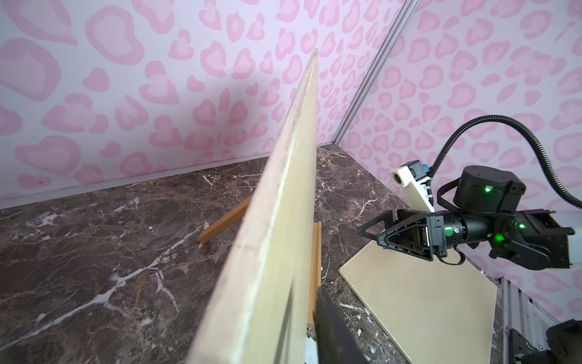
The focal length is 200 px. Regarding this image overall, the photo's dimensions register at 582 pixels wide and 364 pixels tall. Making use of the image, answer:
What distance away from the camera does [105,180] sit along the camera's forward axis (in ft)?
1.373

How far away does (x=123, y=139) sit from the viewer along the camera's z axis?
398 mm

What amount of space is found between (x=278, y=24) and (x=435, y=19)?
0.558 metres

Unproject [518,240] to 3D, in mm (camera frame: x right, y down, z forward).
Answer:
(350, 83, 304)

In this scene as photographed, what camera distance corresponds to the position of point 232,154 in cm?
60.9

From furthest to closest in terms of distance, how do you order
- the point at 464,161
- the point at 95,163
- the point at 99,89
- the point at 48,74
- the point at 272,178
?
the point at 464,161, the point at 95,163, the point at 99,89, the point at 48,74, the point at 272,178

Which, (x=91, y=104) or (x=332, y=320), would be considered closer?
(x=332, y=320)

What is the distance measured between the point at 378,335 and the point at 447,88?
2.383 ft

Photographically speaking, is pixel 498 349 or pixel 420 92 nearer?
pixel 498 349

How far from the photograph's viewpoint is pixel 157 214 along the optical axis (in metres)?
0.392

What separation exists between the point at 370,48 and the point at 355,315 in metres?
0.780

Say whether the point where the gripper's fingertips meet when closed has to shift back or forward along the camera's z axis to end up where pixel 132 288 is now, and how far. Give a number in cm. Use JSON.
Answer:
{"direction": "forward", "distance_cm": 20.4}

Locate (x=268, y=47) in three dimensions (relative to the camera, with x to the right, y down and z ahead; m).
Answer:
(-0.037, -0.295, 0.478)

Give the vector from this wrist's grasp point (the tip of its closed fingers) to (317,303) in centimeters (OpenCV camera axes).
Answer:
(1.4, -0.2, -0.9)

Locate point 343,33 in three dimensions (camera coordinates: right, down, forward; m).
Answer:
(0.175, -0.408, 0.601)

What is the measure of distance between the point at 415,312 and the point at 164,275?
1.639ft

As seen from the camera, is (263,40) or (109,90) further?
(263,40)

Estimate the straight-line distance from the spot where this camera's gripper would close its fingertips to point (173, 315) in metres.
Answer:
0.286

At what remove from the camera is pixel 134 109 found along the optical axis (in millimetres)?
380

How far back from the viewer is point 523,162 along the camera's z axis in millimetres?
591

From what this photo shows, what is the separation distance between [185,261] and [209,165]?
256 millimetres

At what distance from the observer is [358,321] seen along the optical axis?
38.3cm

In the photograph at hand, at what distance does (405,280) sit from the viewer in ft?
1.601

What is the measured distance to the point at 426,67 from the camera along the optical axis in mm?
697

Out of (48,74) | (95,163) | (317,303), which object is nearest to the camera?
(317,303)

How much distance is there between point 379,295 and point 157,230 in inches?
18.16

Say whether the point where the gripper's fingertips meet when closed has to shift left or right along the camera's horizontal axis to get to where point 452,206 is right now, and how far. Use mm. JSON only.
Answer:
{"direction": "right", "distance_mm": 300}
